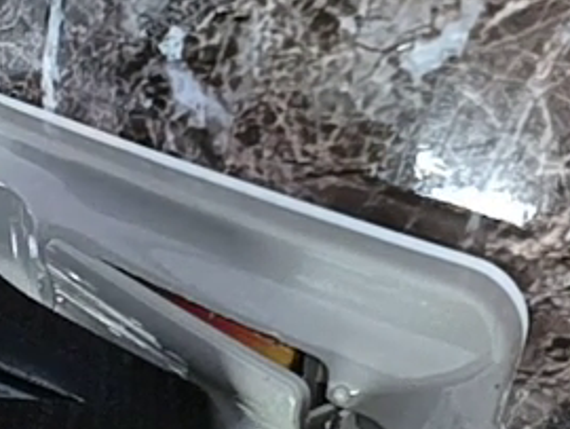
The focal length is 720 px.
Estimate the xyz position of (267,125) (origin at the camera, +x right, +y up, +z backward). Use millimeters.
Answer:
(-3, 14, -116)

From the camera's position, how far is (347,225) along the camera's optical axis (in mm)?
107

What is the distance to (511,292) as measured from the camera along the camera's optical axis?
3.77 inches

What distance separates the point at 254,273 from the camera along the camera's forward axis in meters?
0.104

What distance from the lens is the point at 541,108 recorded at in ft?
0.298

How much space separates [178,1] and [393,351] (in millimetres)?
67

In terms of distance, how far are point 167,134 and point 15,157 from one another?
28 mm

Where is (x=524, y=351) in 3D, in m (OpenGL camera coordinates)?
(0.036, -0.021, -0.104)

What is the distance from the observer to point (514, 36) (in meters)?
0.089

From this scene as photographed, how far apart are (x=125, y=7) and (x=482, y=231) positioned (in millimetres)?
73

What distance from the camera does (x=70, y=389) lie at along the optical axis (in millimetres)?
100

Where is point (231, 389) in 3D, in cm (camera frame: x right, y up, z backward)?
(-0.8, -2.6, -10.6)

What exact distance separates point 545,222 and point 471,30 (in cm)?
2.8

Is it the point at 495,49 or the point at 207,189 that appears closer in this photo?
the point at 495,49

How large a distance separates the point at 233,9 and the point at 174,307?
0.048m

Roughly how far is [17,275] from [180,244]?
41 mm

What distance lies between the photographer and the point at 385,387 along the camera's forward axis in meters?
0.098

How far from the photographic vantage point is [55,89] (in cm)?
14.2

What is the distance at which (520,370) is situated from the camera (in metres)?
0.106
